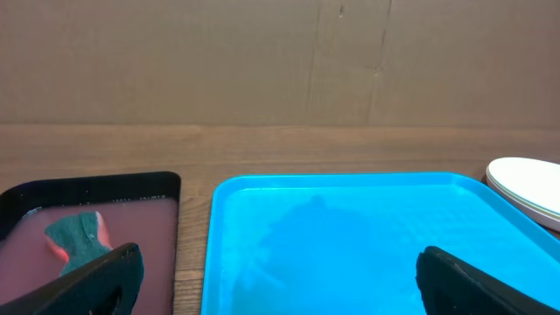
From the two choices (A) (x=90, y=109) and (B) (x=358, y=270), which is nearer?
(B) (x=358, y=270)

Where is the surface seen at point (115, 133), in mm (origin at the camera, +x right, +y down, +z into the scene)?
(-320, -48, 544)

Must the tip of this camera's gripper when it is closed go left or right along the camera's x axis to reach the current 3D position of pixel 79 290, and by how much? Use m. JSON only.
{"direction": "left", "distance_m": 0.046}

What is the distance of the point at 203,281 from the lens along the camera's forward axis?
0.855ft

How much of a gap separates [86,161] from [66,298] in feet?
1.550

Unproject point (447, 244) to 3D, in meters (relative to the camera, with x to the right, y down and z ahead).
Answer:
(0.199, 0.103, 0.337)

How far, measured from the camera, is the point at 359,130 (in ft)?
2.084

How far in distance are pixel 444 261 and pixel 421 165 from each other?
0.475 meters

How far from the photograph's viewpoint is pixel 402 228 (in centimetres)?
35.6

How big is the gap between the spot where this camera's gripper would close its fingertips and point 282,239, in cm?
24.0

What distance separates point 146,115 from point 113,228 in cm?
33.0

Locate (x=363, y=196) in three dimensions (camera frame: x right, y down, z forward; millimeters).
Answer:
(120, 55, 412)

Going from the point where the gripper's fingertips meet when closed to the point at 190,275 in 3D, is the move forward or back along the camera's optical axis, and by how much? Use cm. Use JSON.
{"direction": "forward", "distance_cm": 18.5}

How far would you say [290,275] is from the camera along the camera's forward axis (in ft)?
0.934

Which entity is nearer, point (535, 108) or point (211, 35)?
point (211, 35)

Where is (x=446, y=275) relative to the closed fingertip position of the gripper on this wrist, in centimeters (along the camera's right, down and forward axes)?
(4.8, 0.0, -1.5)

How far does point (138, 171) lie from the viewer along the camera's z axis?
43.6 centimetres

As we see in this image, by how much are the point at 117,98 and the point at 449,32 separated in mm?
700

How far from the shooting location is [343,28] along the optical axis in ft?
1.851

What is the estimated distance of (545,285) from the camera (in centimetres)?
29.5

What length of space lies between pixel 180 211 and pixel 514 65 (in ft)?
2.560

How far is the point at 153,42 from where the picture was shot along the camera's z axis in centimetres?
53.1

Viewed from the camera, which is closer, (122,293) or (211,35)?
(122,293)

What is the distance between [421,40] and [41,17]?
72.1 cm

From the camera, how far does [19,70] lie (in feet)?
1.715

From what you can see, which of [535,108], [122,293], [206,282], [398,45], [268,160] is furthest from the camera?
[535,108]

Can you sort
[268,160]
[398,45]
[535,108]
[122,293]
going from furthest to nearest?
1. [535,108]
2. [398,45]
3. [268,160]
4. [122,293]
